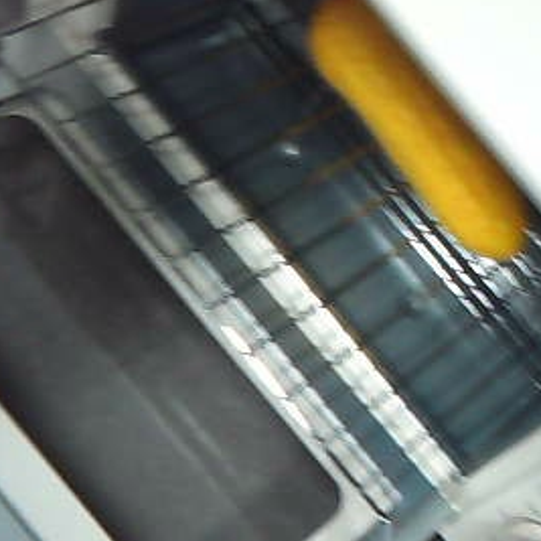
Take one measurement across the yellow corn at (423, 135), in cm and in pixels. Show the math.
Actual size ≈ 13.2 cm
Opposite edges: (318, 5), (518, 253)
Size in the image = √((518 - 318)² + (253 - 5)²) = 319 px
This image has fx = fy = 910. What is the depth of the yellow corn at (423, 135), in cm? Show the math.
Distance from the camera = focal length × actual size / size in the image = 910 × 13.2 / 319 = 37.7 cm
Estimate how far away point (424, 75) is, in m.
0.369
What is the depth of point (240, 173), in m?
0.458
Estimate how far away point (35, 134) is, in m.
0.424
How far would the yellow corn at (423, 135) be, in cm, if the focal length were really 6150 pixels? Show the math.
Distance from the camera = focal length × actual size / size in the image = 6150 × 13.2 / 319 = 254.5 cm
